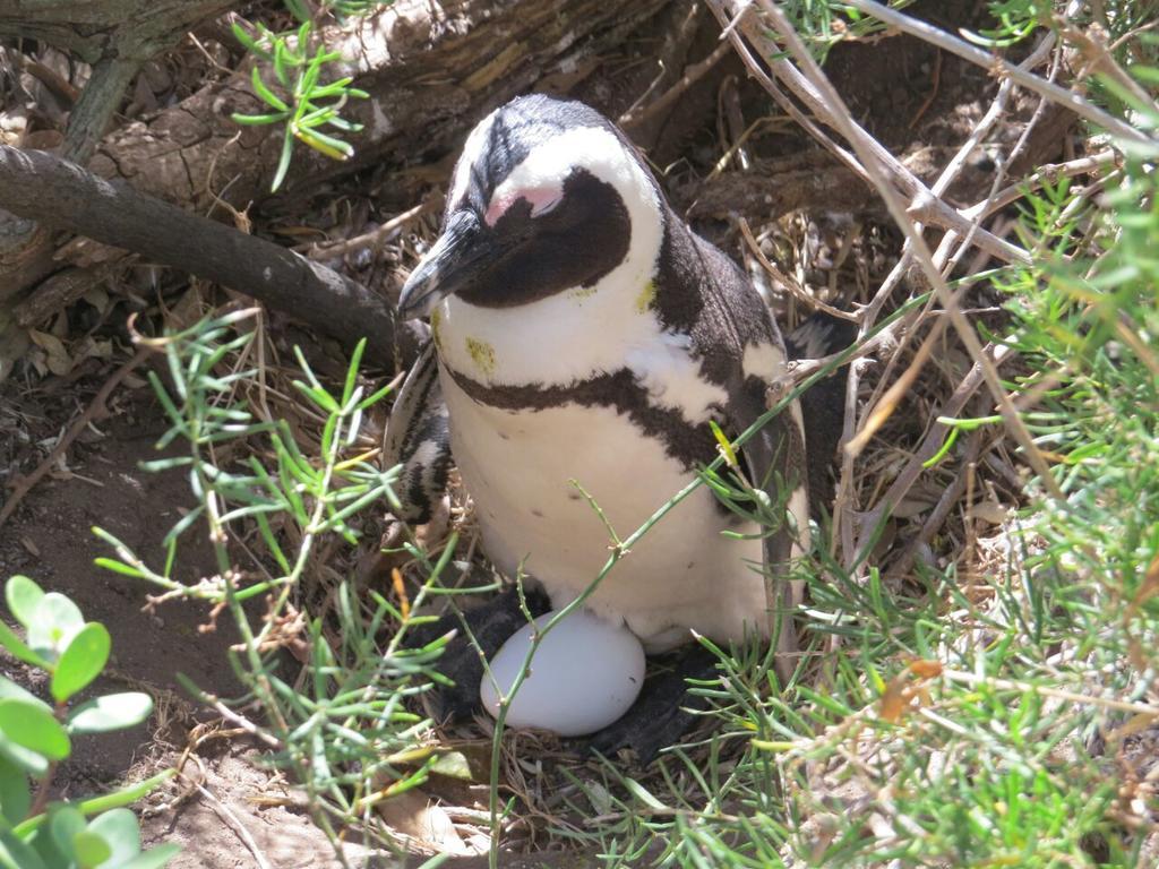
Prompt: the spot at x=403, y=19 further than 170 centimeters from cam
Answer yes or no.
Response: no

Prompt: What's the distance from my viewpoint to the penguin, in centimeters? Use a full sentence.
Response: The camera depth at the penguin is 85.9 centimeters.

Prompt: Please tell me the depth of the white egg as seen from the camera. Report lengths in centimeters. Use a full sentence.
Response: The camera is separated from the white egg by 92.9 centimeters.

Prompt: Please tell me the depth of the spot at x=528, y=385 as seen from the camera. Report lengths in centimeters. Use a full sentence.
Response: The spot at x=528, y=385 appears at a camera distance of 85.1 centimeters.

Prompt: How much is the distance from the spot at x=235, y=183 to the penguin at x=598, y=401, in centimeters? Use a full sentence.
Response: Measured point to point, the spot at x=235, y=183 and the penguin at x=598, y=401 are 25.0 centimeters apart.

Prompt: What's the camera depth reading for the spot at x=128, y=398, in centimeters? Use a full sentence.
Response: The depth of the spot at x=128, y=398 is 98.4 centimeters.

